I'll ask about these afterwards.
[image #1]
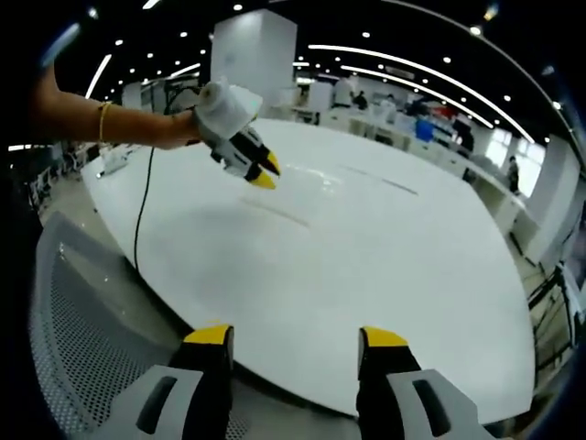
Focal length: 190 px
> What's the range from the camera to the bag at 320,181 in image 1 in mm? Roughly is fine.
Estimated at 475 millimeters.
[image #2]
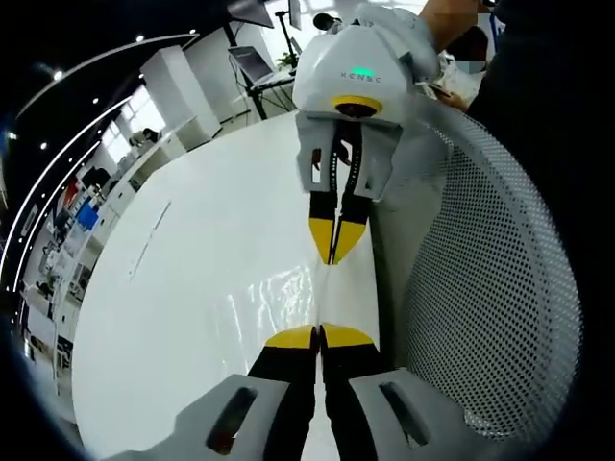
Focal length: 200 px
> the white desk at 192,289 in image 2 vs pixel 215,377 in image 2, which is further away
I'd go with the white desk at 192,289 in image 2.
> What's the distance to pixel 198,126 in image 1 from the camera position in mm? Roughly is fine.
Roughly 195 millimeters from the viewpoint.
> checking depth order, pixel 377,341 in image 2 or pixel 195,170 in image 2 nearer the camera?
Pixel 377,341 in image 2 sits closer.
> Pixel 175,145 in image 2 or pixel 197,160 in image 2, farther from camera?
Pixel 175,145 in image 2 is further away.
